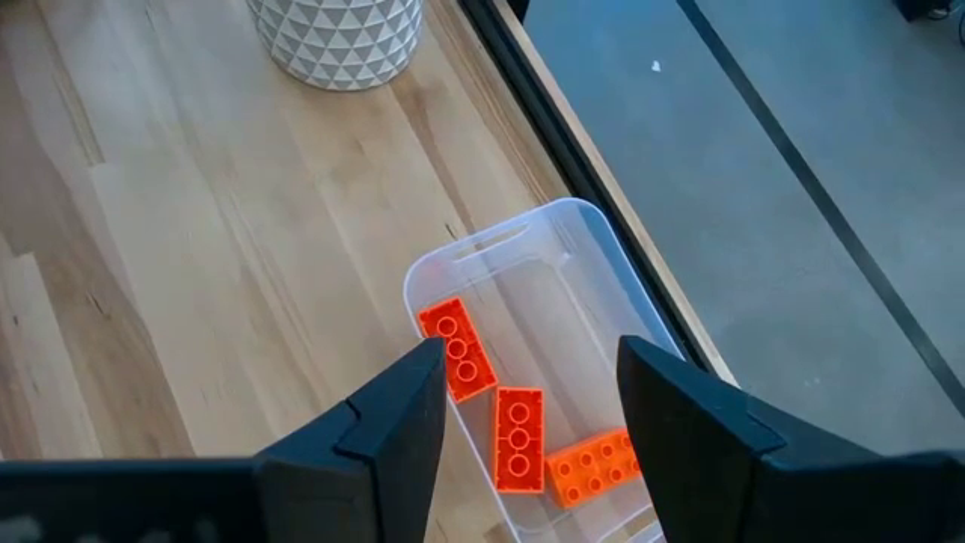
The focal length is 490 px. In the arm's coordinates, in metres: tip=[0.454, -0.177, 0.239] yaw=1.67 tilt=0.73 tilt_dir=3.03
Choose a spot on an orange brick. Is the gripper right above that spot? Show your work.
Orange brick: at (517, 421)
Spot straight below the gripper: (438, 420)
Offset right in the image: about 0.052 m
Offset up in the image: about 0.000 m
Image right, in the arm's axes = (cos(yaw), sin(yaw)) = (cos(1.67), sin(1.67)) = (-0.099, 0.995)
Image up, in the arm's axes = (-sin(yaw), cos(yaw)) = (-0.995, -0.099)
Move = offset right * image right + offset up * image up = 0.052 * (-0.099, 0.995) + 0.000 * (-0.995, -0.099) = (-0.005, 0.052) m
Goal = tip + move = (0.454, -0.177) + (-0.005, 0.052) = (0.449, -0.125) m
Distance to move = sqrt((-0.005)^2 + 0.052^2) = 0.052 m
Lined up (within 0.02 m)? 0.052 >= 0.02, so no
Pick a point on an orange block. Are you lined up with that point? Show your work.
Orange block: at (444, 319)
Spot straight below the gripper: (438, 420)
Offset right in the image: about 0.000 m
Offset up in the image: about 0.066 m
Image right, in the arm's axes = (cos(yaw), sin(yaw)) = (cos(1.67), sin(1.67)) = (-0.099, 0.995)
Image up, in the arm's axes = (-sin(yaw), cos(yaw)) = (-0.995, -0.099)
Move = offset right * image right + offset up * image up = 0.000 * (-0.099, 0.995) + 0.066 * (-0.995, -0.099) = (-0.066, -0.007) m
Goal = tip + move = (0.454, -0.177) + (-0.066, -0.007) = (0.388, -0.184) m
Distance to move = sqrt((-0.066)^2 + (-0.007)^2) = 0.066 m
Lined up (within 0.02 m)? 0.066 >= 0.02, so no
